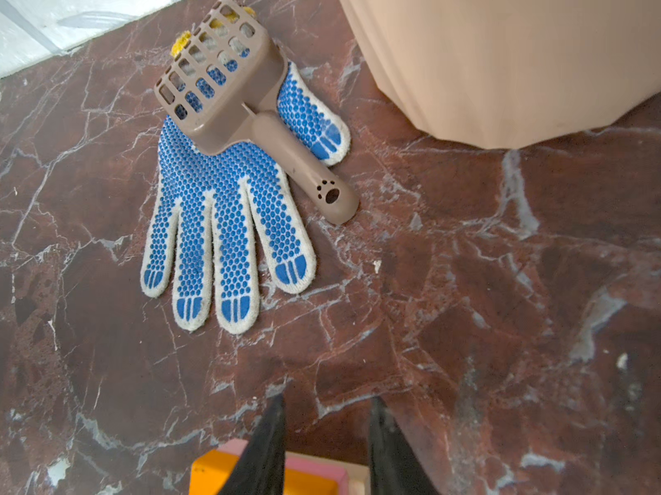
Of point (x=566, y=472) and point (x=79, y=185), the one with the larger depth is point (x=79, y=185).
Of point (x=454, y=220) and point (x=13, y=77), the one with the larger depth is point (x=13, y=77).
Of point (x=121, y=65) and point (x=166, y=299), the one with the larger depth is point (x=121, y=65).
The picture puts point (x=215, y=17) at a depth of 18.7 cm.
